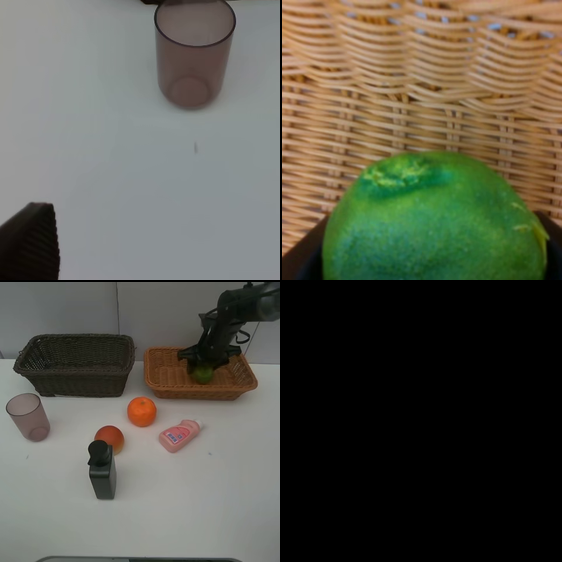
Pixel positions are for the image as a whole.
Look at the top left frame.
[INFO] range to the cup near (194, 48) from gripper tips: 239 millimeters
